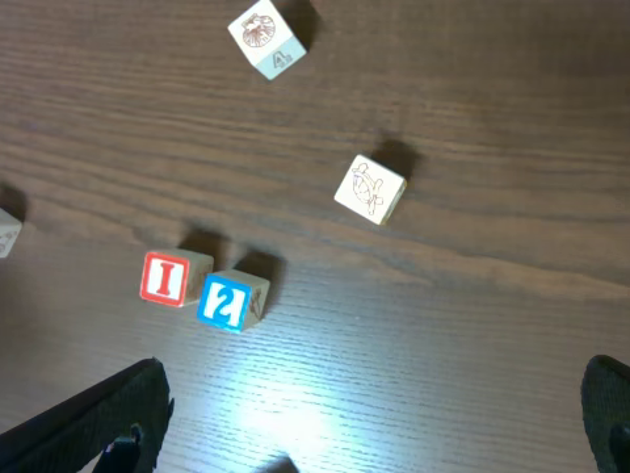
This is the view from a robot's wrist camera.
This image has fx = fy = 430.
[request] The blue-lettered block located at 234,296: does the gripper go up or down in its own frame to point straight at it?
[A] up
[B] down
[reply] [B] down
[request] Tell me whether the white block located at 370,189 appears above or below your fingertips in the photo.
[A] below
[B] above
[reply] [B] above
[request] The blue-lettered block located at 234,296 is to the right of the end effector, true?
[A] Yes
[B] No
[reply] [B] No
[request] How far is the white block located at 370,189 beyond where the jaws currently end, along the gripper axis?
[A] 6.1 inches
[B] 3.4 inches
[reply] [A] 6.1 inches
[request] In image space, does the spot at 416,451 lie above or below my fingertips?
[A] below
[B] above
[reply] [A] below
